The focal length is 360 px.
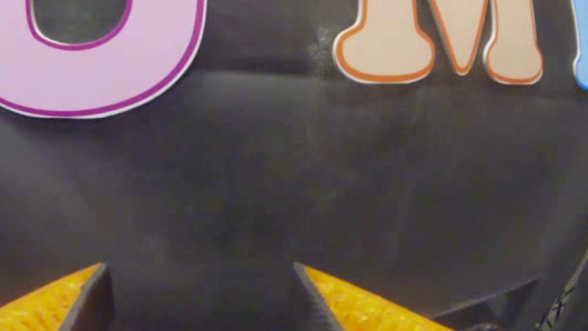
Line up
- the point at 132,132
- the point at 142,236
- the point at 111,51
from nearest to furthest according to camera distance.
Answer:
1. the point at 111,51
2. the point at 132,132
3. the point at 142,236

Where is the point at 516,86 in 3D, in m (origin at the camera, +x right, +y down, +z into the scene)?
(0.269, -0.094, 0.361)

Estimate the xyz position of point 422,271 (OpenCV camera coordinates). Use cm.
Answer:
(15.5, 14.2, 39.4)

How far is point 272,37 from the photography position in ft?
0.901

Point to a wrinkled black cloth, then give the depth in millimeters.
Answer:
[215, 196], 302 millimeters

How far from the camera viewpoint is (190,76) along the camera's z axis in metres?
0.267

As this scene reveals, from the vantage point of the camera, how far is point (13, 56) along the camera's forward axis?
0.743ft

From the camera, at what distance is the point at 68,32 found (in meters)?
0.238

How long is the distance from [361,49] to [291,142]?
0.359ft

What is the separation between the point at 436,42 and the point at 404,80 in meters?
0.058

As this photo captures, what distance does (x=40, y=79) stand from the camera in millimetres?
238

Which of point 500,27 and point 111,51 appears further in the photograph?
point 500,27

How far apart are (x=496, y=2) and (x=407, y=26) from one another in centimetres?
14.5

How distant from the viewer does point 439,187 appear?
361 millimetres

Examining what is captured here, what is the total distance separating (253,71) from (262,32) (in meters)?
0.037

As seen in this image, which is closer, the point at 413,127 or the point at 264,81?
the point at 264,81

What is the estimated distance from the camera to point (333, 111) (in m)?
0.305

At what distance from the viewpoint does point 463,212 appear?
38.4 cm
